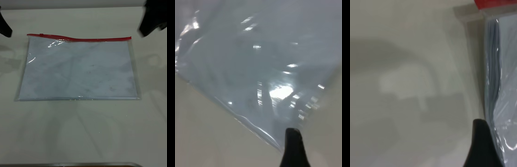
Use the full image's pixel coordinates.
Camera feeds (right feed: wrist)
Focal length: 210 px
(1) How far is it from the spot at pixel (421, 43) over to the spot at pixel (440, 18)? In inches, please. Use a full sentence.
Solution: The straight-line distance between the spot at pixel (421, 43) and the spot at pixel (440, 18) is 1.3 in.
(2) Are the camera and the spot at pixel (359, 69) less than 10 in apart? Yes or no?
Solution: Yes
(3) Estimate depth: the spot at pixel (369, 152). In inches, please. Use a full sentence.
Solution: The spot at pixel (369, 152) is at a depth of 7.2 in.
